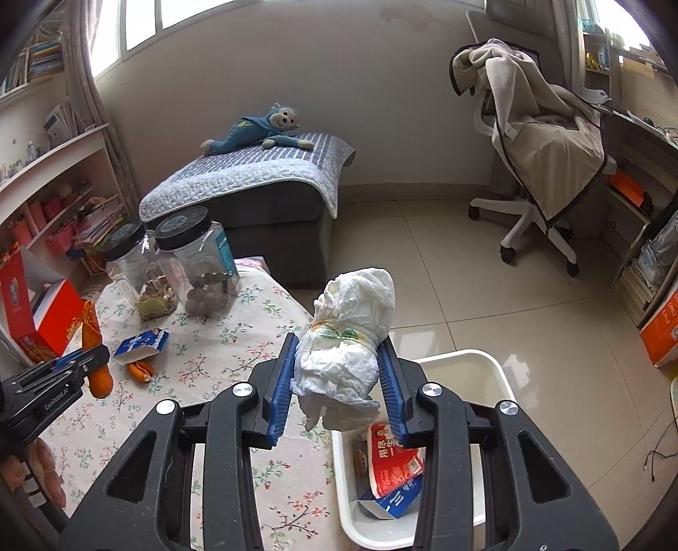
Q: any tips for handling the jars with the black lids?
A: Grip them around the body rather than by the lid, in case the lid isn't screwed on tight.
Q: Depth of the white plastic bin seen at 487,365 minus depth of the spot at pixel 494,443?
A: 0.238 m.
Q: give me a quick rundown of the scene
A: A gripper is holding a crumpled white wad near an open bin that has some packaging in it, next to a table with a floral cloth. The table has jars and a few small items on it, and another gripper is coming in from the left. Behind that there's a covered ottoman, an office chair with a blanket draped over it, and shelves along the sides.
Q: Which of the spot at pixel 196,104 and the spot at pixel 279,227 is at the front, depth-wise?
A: The spot at pixel 279,227.
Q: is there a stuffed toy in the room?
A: yes, a blue one
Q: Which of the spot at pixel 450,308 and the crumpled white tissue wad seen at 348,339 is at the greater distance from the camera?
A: The spot at pixel 450,308.
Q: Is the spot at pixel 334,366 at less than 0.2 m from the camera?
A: Yes.
